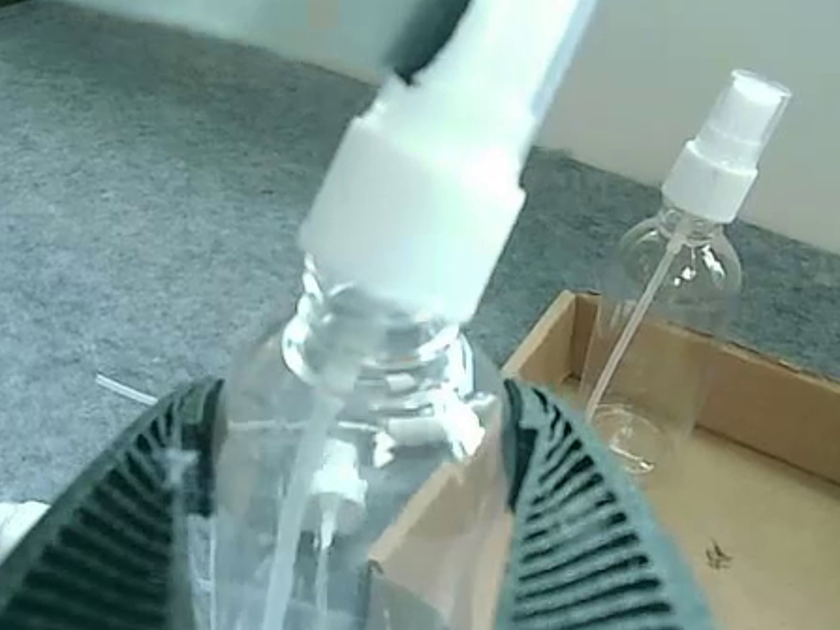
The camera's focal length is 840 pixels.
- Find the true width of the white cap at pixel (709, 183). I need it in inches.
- 0.7 in
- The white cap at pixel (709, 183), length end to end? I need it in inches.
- 1.7 in
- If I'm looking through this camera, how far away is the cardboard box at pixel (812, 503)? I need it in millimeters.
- 303 mm
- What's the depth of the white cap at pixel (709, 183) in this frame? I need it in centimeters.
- 24.9 cm
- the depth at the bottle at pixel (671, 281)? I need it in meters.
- 0.270 m
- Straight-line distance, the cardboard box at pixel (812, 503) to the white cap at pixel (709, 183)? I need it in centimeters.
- 13.6 cm
